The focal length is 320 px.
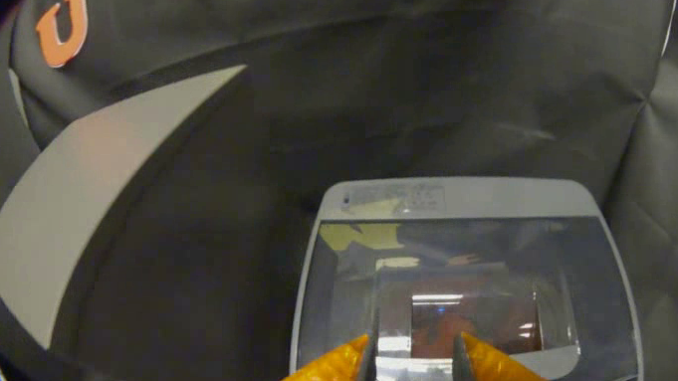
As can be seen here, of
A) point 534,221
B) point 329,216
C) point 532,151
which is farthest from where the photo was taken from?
point 532,151

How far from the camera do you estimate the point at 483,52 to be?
579 millimetres

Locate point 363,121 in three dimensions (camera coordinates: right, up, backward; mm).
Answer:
(52, 183, -733)

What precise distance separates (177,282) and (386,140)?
0.649m

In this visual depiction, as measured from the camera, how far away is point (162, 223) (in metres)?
0.193

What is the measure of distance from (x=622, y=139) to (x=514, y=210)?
0.495 meters

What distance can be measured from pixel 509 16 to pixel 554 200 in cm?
47.9

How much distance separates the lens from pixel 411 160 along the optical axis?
2.655 feet

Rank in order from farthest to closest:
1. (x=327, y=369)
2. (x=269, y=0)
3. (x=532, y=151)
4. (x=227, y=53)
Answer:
(x=532, y=151), (x=227, y=53), (x=269, y=0), (x=327, y=369)

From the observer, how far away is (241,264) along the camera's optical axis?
0.971ft

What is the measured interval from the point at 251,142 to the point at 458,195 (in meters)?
0.255

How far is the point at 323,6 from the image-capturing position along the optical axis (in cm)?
51.8

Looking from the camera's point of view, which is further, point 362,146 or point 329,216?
point 362,146

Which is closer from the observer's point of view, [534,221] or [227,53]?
[534,221]

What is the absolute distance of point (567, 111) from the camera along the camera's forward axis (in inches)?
23.57

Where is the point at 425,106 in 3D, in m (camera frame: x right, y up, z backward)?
(0.188, 0.222, -0.693)

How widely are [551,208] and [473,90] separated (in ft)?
1.430

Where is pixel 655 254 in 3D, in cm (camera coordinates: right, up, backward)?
(66.8, -14.8, -42.1)

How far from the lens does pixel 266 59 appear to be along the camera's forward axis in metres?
0.611

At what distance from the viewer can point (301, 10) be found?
0.524m

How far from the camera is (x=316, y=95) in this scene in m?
0.680

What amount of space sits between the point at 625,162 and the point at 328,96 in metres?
0.722

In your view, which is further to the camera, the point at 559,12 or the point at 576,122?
the point at 576,122
